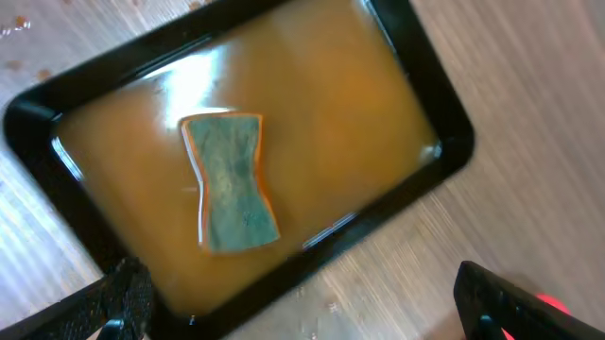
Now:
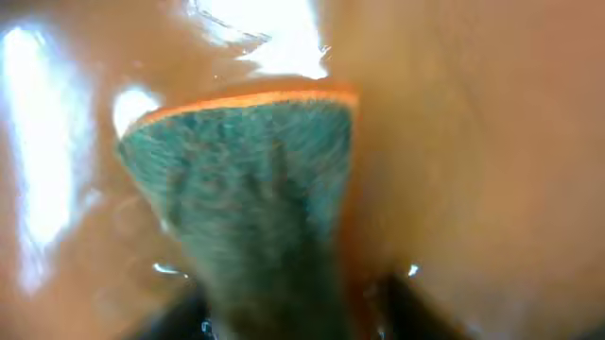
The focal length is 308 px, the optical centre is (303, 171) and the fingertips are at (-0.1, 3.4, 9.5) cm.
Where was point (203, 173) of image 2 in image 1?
[214, 134]
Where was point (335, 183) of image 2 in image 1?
[253, 141]
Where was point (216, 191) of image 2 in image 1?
[217, 140]
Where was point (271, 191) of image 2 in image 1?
[233, 141]
